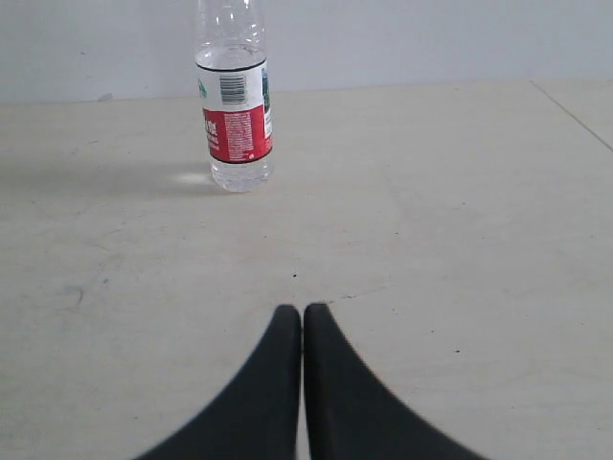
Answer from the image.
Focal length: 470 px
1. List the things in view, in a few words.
Clear bottle, pale tabletop, dark gripper fingers
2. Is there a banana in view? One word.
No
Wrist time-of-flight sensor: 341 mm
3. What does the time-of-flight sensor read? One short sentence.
The time-of-flight sensor reads 341 mm.
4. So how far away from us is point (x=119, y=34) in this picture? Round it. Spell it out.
twenty-four inches
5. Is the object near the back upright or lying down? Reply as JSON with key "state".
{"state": "upright"}
